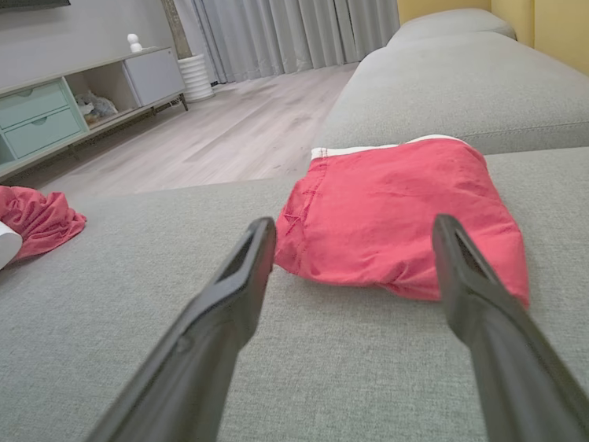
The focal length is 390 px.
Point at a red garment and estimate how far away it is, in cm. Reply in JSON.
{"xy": [367, 200], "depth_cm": 28.5}
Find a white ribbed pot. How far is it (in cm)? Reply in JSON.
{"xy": [200, 92], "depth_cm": 331.7}
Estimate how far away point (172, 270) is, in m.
0.32
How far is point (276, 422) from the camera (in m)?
0.19
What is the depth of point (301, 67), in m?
3.82
